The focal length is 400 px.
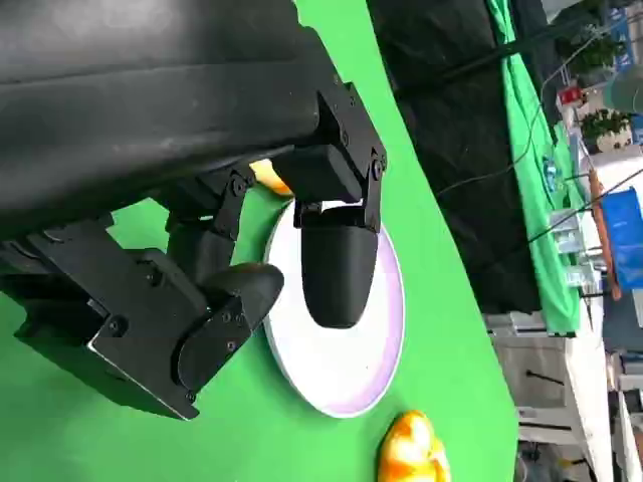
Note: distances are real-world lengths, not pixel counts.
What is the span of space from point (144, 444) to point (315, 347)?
0.148 meters

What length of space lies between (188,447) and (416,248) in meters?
0.367

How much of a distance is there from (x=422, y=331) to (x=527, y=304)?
794mm

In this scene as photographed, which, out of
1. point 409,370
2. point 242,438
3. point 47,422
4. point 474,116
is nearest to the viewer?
point 47,422

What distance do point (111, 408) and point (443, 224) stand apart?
513 mm

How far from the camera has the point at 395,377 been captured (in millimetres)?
417

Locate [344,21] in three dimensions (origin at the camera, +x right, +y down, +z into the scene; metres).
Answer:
(0.021, -0.274, 0.485)

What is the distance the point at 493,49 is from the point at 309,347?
78.4 cm

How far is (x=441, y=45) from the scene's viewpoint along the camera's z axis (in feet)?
2.811

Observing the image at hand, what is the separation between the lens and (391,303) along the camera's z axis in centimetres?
42.2

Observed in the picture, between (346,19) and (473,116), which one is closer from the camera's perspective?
(346,19)

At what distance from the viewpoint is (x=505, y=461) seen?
620mm

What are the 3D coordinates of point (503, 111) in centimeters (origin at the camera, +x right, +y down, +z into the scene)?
(39.2, -29.1, 87.2)

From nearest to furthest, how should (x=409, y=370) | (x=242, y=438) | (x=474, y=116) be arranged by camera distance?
(x=242, y=438) → (x=409, y=370) → (x=474, y=116)

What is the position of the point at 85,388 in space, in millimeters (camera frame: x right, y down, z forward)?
(-118, 72, 192)

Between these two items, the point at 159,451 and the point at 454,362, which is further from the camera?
the point at 454,362

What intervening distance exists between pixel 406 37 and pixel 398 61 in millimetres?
53

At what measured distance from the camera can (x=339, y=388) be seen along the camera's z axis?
334mm

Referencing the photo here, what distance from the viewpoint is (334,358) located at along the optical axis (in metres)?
0.340

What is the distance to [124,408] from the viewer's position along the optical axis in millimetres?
204

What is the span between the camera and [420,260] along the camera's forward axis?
52.0 centimetres

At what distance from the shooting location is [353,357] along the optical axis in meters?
0.360

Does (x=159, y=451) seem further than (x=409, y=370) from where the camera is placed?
No
